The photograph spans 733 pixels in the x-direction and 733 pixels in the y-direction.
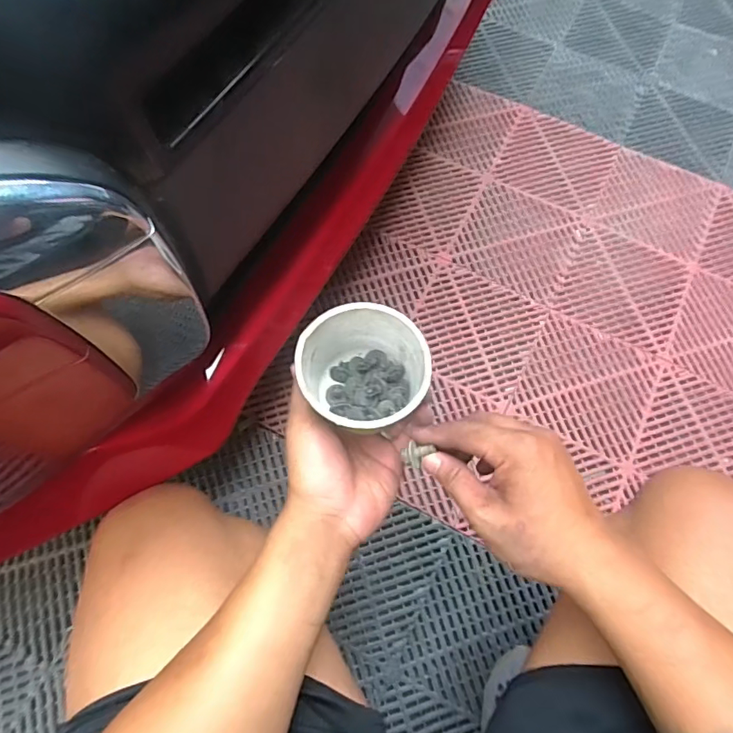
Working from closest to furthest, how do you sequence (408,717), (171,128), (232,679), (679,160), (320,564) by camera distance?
(171,128) < (232,679) < (320,564) < (408,717) < (679,160)

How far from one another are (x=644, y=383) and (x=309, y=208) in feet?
1.98

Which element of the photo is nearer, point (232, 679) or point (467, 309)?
point (232, 679)

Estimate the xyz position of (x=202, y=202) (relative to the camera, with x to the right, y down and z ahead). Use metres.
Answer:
(-0.095, -0.095, 0.287)

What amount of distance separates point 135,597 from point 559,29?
4.254 ft

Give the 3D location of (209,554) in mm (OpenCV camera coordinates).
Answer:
(-135, 162, 426)

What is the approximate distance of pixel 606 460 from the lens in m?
0.75

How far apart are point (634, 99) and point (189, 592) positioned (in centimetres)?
117.5

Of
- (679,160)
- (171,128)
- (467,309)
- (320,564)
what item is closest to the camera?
(171,128)

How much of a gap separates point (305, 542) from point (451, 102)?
0.94m

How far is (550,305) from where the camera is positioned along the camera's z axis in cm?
83.3

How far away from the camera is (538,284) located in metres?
0.85

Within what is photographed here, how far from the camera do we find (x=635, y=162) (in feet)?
3.06

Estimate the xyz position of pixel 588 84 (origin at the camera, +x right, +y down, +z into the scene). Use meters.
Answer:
(0.462, -0.586, 1.027)

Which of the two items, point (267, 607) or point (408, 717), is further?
point (408, 717)

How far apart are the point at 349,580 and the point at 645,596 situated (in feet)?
1.52

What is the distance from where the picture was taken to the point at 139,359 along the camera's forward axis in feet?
1.48

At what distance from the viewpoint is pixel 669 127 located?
3.195 feet

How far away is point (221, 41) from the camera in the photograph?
239mm

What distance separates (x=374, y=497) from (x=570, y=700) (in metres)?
0.20

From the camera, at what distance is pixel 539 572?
30.5 centimetres

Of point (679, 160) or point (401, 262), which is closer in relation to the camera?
point (401, 262)

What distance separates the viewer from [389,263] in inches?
33.62
